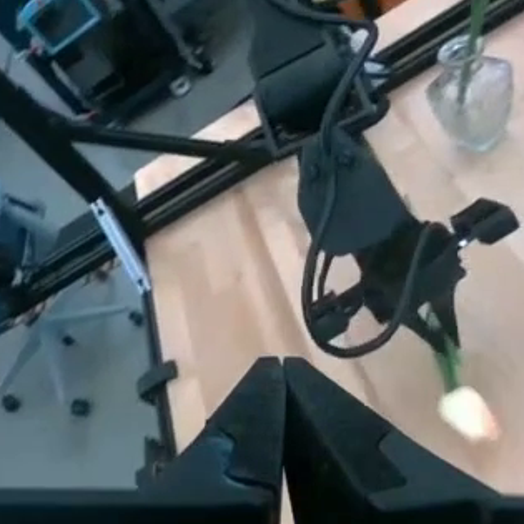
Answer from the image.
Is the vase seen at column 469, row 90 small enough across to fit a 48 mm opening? No.
